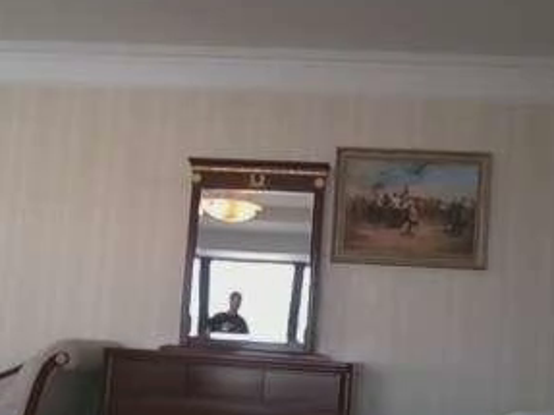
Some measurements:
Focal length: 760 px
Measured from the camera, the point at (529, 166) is 388 centimetres away.
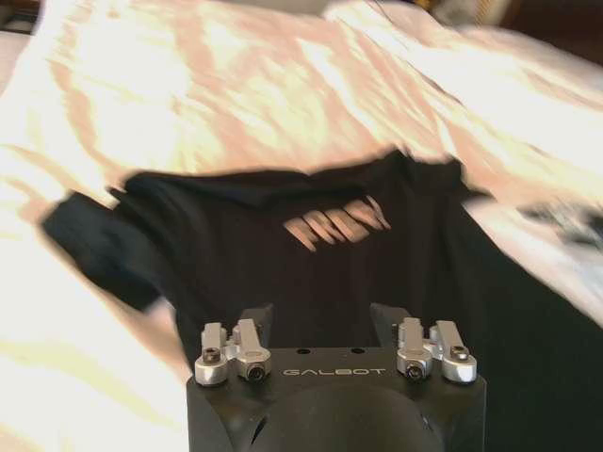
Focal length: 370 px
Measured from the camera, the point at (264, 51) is 105 centimetres away.
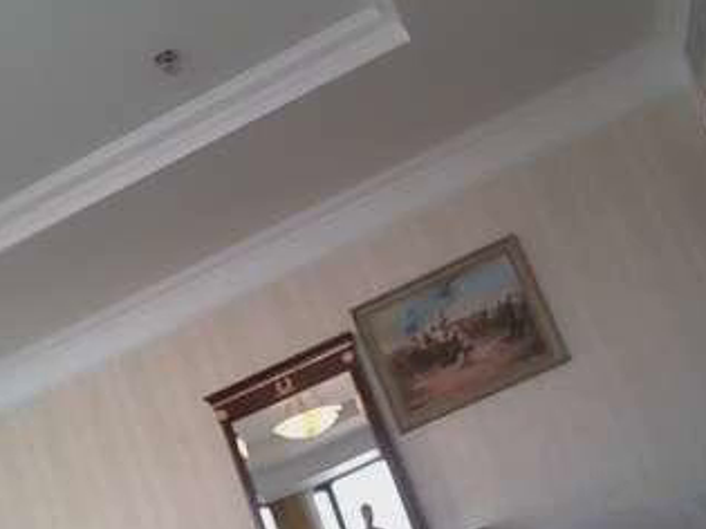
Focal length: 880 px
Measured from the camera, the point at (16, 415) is 439 centimetres away.
